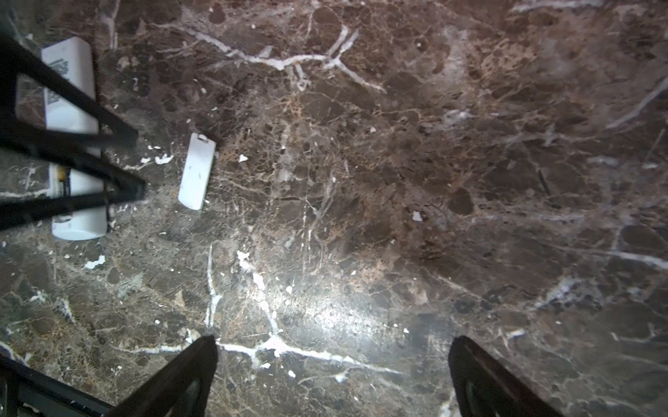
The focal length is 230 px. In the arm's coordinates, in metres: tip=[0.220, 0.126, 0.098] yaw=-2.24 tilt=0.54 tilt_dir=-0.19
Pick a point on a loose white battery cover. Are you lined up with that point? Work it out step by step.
Loose white battery cover: pixel (198, 171)
Where the gripper would land: (360, 287)
Error right in the image ≈ -0.140 m
Error up in the image ≈ 0.088 m
Image right, in the arm's axes = (cos(yaw), sin(yaw)) = (cos(-2.24), sin(-2.24)) = (-0.620, -0.784)
Image up, in the arm's axes = (-sin(yaw), cos(yaw)) = (0.784, -0.620)
Move = error right × image right + error up × image up = -0.140 × (-0.620, -0.784) + 0.088 × (0.784, -0.620) = (0.156, 0.055) m
Target = tip + move = (0.220, 0.126) + (0.156, 0.055) = (0.376, 0.181) m
Distance to move = √(0.156² + 0.055²) = 0.165 m
Lined up (within 0.02 m)? 0.165 ≥ 0.02, so no
